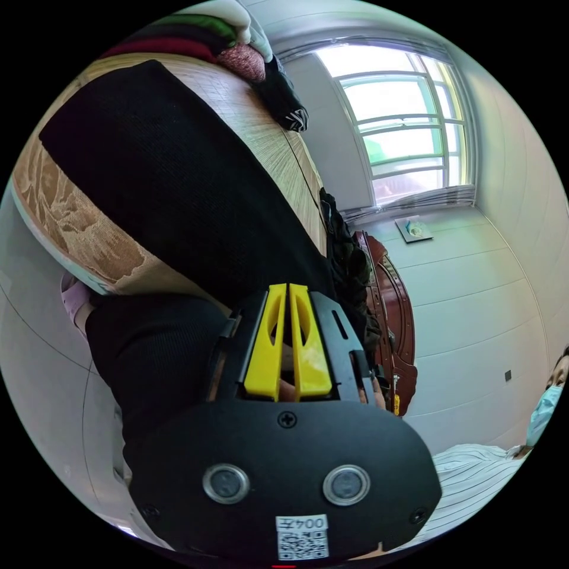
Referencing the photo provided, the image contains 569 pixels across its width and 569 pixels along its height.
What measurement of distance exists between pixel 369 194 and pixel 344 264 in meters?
2.358

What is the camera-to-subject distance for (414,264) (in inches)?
82.29

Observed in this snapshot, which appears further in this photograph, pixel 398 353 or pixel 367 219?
pixel 367 219

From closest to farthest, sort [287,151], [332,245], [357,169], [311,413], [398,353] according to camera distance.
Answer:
[311,413] → [287,151] → [332,245] → [398,353] → [357,169]

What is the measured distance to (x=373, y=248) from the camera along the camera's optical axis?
8.092 ft

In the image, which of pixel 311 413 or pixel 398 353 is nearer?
pixel 311 413

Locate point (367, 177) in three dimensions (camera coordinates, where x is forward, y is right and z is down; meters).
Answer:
(2.266, 1.354, -1.901)

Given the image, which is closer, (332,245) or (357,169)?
(332,245)

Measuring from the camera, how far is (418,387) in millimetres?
1300

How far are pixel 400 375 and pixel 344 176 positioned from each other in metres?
2.949

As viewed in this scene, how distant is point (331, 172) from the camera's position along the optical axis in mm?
2307

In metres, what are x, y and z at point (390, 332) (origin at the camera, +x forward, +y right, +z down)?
(1.672, 1.183, 0.484)

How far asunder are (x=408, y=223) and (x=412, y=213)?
29.9 cm

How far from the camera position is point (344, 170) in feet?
7.341

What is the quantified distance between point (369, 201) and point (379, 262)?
1.270 meters

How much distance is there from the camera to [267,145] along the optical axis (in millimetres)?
447

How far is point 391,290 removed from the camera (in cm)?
197.7

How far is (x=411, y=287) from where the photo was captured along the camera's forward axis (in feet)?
6.413

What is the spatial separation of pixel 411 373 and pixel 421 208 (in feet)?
9.563

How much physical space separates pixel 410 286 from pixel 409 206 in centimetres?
169.3

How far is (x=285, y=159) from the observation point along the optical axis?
1.950ft

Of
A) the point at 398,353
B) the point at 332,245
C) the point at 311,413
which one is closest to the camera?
the point at 311,413

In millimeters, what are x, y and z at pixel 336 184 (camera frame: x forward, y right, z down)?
(2473, 846, -1807)
